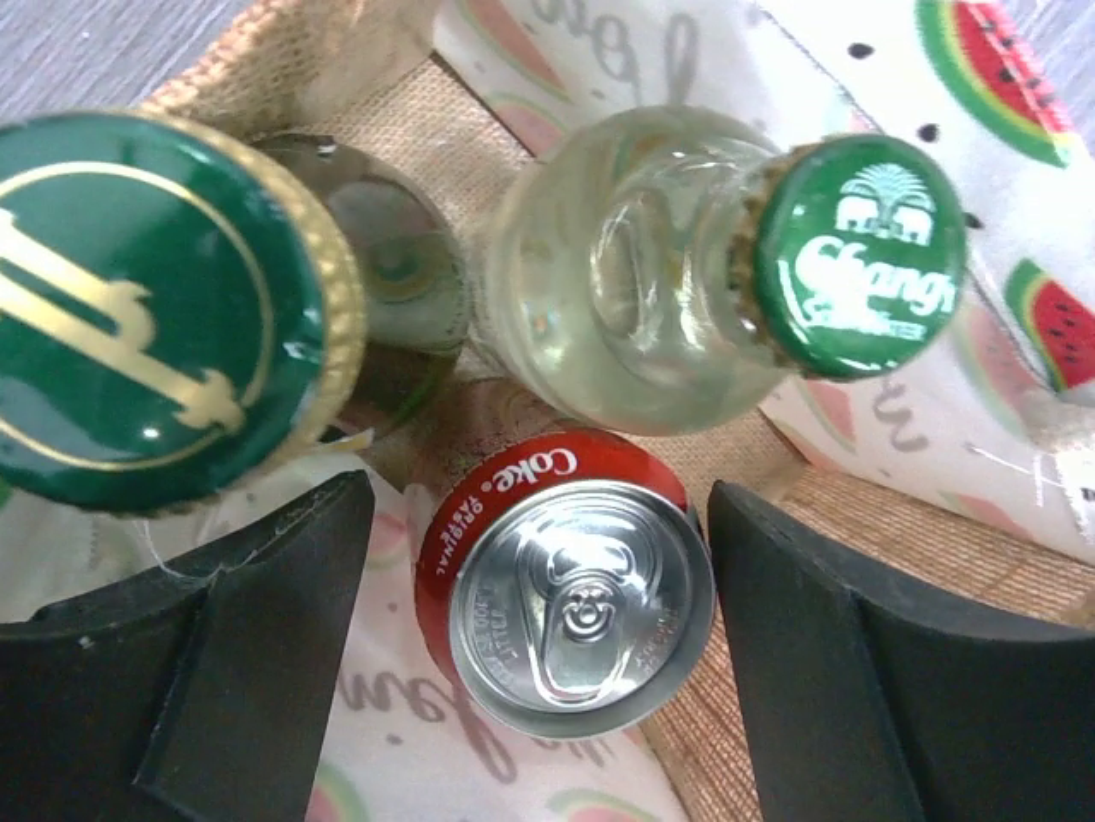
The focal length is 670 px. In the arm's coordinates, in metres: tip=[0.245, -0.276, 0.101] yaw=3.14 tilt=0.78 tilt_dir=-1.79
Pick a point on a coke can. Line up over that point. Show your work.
Coke can: at (574, 598)
Going straight down, the gripper lands at: (538, 489)
Offset right in the picture ≈ 0.003 m
Offset up in the picture ≈ -0.016 m
Picture right, in the arm's axes = (cos(yaw), sin(yaw)) = (cos(3.14), sin(3.14)) = (-1.000, 0.002)
Picture up, in the arm's axes = (-sin(yaw), cos(yaw)) = (-0.002, -1.000)
Move = offset right × picture right + offset up × picture up = 0.003 × (-1.000, 0.002) + (-0.016) × (-0.002, -1.000) = (-0.003, 0.016) m
Goal = tip + move = (0.245, -0.276) + (-0.003, 0.016) = (0.242, -0.260) m
Distance to move = √((-0.003)² + 0.016²) = 0.016 m
Already lined up (within 0.02 m)? 0.016 < 0.02, so yes
